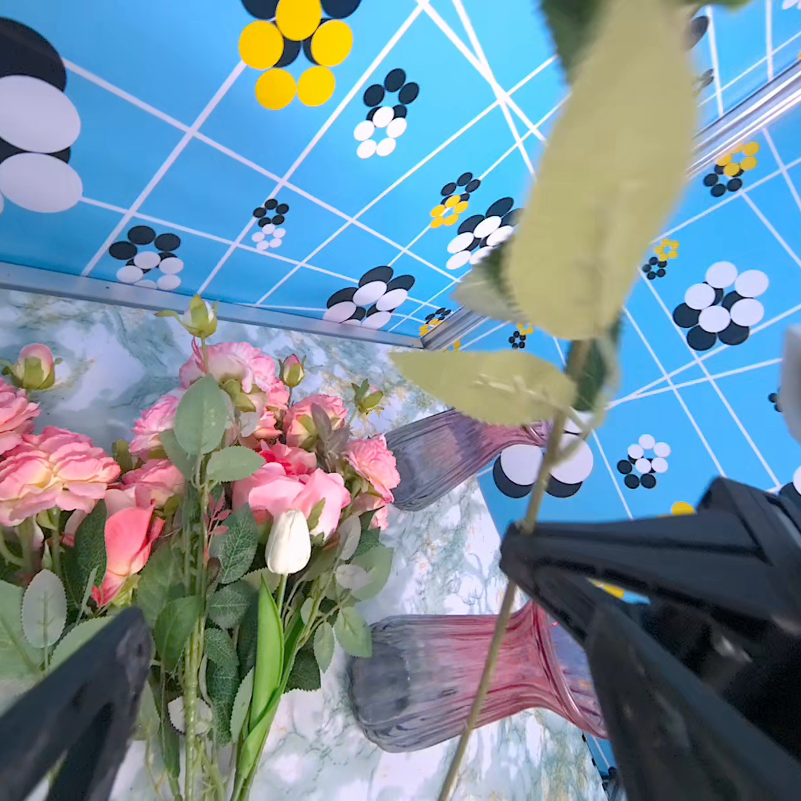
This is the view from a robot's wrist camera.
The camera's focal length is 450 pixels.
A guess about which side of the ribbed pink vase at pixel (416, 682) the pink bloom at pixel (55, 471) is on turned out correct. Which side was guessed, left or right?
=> Left.
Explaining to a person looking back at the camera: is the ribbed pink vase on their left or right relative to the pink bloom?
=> Left.
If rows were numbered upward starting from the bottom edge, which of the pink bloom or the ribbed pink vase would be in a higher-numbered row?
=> The pink bloom.
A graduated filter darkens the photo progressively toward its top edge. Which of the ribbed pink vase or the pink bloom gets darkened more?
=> The pink bloom.
